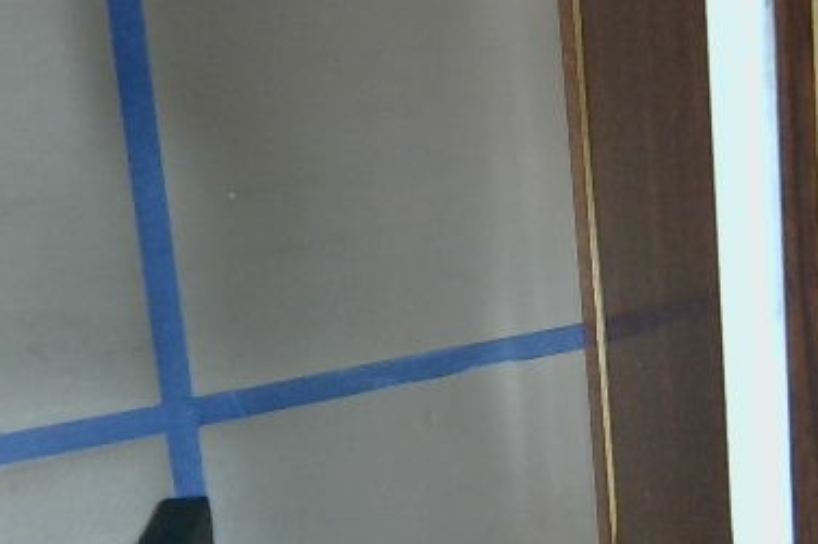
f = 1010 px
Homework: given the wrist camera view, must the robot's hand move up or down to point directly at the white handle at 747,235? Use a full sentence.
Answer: In the camera picture, the vertical way to aim at the white handle at 747,235 is up.
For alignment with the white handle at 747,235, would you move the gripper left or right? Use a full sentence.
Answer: Relative to the end effector, the white handle at 747,235 falls on the right.
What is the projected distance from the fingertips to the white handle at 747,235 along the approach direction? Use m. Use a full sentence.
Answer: In the pointing direction, the distance still to close between the jaws and the white handle at 747,235 is 0.044 m.
